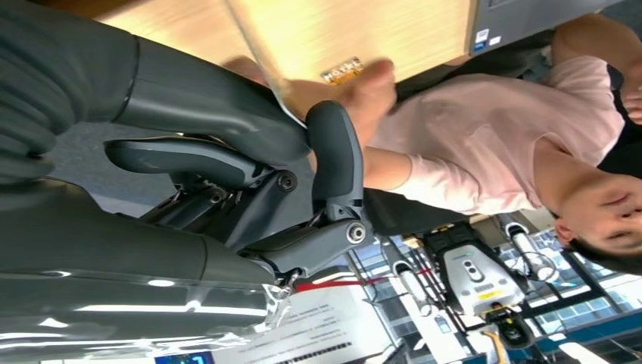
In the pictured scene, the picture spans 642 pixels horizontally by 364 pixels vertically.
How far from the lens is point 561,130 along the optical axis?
665 mm

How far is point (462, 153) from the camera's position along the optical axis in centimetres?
67.9

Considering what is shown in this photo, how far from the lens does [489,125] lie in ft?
2.29

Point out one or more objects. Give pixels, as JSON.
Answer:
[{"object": "thin pale card", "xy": [258, 49]}]
